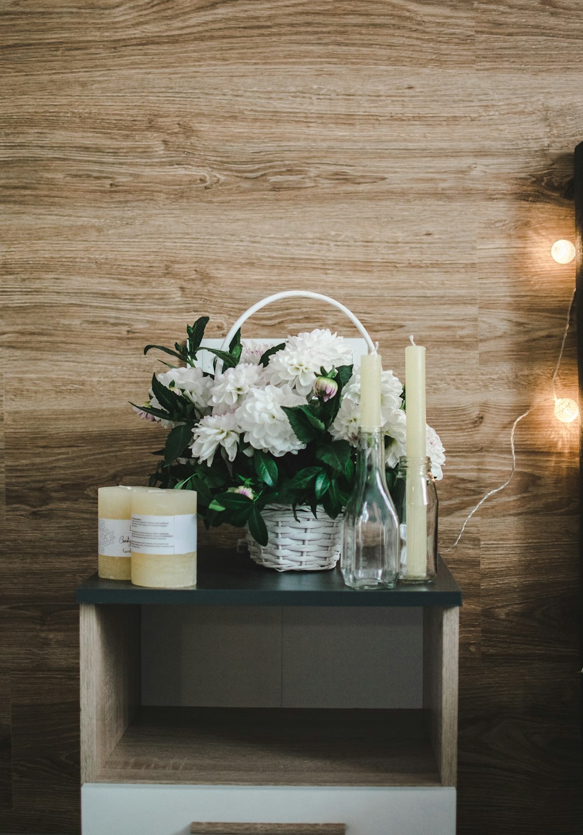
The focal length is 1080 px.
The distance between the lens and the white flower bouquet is 1.110 meters.
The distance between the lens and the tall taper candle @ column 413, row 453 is 1.122 meters.
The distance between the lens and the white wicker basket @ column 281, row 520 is 1.163 meters.
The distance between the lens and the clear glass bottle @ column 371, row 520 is 1.105 meters.
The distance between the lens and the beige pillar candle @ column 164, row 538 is 1.094 meters.
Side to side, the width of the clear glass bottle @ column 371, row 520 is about 0.055 meters.
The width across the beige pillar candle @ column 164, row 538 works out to 0.066 meters.
